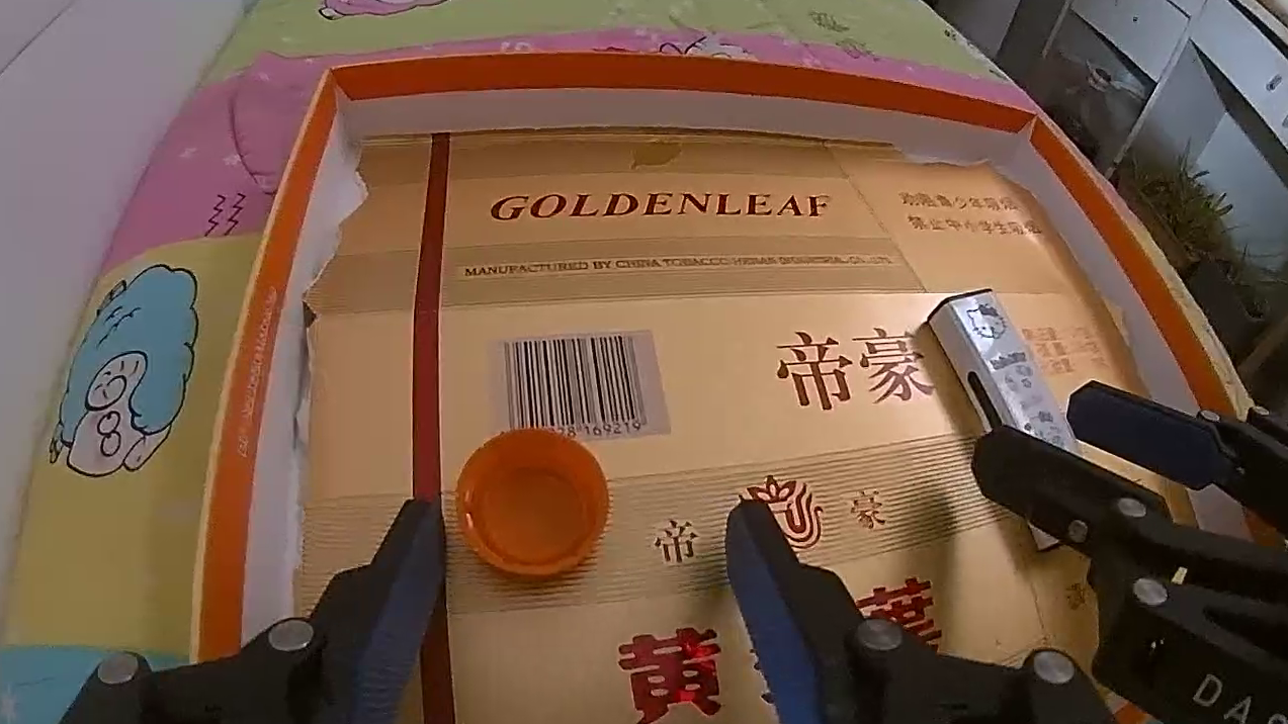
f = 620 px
The orange cap measures 2.9 centimetres across.
In this image, the depth of the shallow orange-rimmed box seen at (x=560, y=91) is roughly 20.0 centimetres.
The vector from the orange cap seen at (x=532, y=492) to the shallow orange-rimmed box seen at (x=560, y=91) has a length of 14.1 centimetres.
From the lens, the orange cap is about 12.2 centimetres away.
